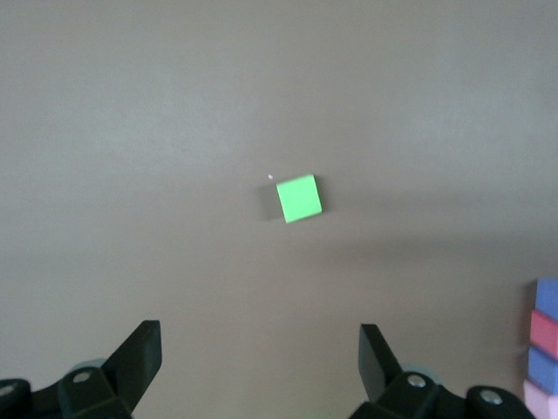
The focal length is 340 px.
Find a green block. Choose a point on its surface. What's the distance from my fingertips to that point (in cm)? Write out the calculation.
Where the fingertips would meet: at (260, 341), depth ~ 16.4 cm
Green block: at (299, 198), depth ~ 52.7 cm
Ahead = object depth - fingertip depth = 52.7 - 16.4 = 36.3 cm
Right of the fingertips ~ 3.8 cm
Down from the fingertips ~ -8.5 cm
Distance = sqrt(ahead**2 + right**2 + down**2) = sqrt(36.3**2 + 3.8**2 + (-8.5)**2) = 37.5 cm
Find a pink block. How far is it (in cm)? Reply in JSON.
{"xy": [543, 326], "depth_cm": 59.5}
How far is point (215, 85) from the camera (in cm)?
55.9
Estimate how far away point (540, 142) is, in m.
0.58
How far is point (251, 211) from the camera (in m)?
0.59
